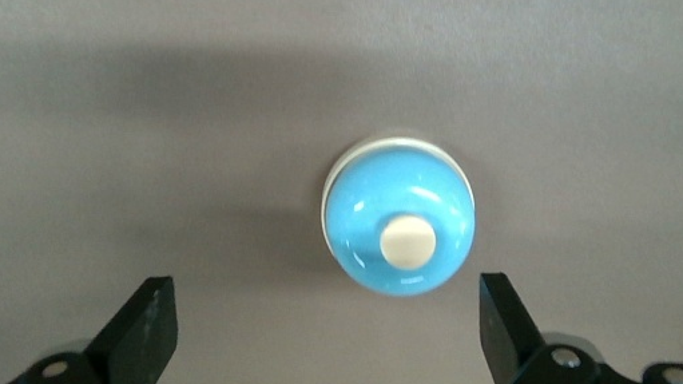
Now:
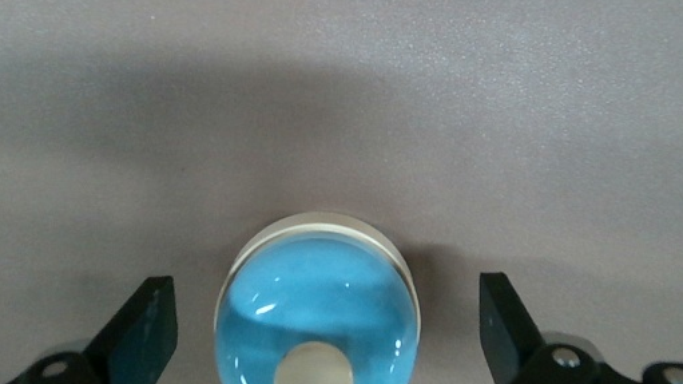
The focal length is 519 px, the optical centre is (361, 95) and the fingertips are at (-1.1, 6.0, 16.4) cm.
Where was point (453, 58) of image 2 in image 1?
[485, 7]
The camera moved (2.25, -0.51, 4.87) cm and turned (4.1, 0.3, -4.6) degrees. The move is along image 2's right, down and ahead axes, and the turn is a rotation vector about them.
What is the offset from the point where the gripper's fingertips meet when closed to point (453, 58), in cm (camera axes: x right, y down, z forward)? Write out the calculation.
Match in image 1: (485, 7)
Lens distortion: small
With the camera's turn undone = (485, 7) rotated by (-4.1, -0.3, 4.6) degrees = (486, 55)
Parallax in x = 486 − 453 = 33 px
Pixels from centre = 486 − 361 = 125 px
Depth = (focal length × move right − pixels from centre × move ahead) ÷ parallax = (519 × 2.25 − 125 × 4.87) ÷ 33 = (1167.75 − 608.75) ÷ 33 = 559 ÷ 33 = 16.9 cm
Right of the camera = (x − centre x) × depth ÷ focal length = (453 − 361) × 16.9 ÷ 519 = 3.0 cm
Down from the camera = (y − centre y) × depth ÷ focal length = (58 − 95) × 16.9 ÷ 519 = -1.2 cm
Offset = (right, down, depth) − fingertips = (3.0, -1.2, 16.9) − (-1.1, 6.0, 16.4) = (4.1, -7.2, 0.5) cm
Between the fingers? no
